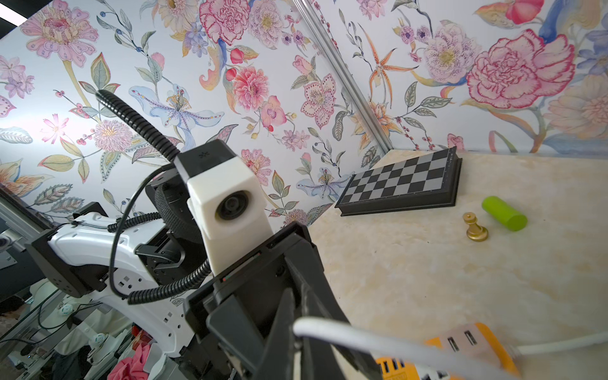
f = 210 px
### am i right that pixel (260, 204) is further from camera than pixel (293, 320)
Yep

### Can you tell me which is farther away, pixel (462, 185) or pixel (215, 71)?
Pixel (215, 71)

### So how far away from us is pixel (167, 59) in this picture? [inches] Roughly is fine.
25 inches

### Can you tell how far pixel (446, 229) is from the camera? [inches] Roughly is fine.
16 inches

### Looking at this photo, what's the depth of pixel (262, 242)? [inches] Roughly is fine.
6 inches

